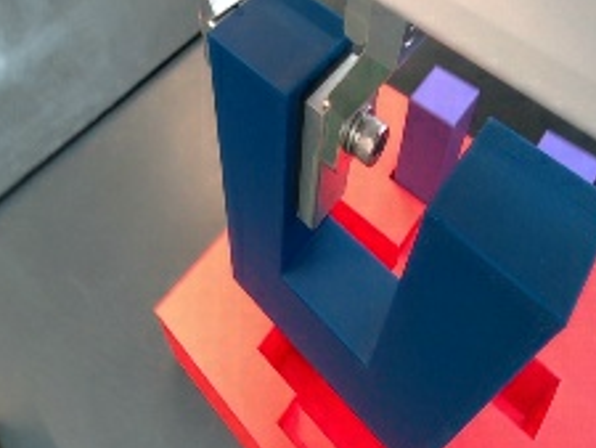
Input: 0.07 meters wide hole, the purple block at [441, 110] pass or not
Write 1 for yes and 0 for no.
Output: 1
